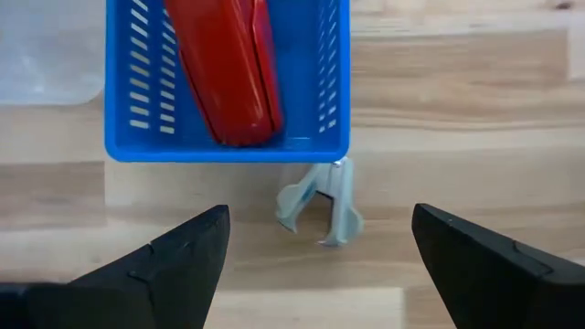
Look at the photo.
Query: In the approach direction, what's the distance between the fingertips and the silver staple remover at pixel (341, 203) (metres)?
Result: Something like 0.064 metres.
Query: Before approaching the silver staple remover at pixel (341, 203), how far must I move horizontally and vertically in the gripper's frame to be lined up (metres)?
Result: To line the gripper up with the silver staple remover at pixel (341, 203) in its own frame, it should move 0.015 metres to the right and 0.030 metres down.
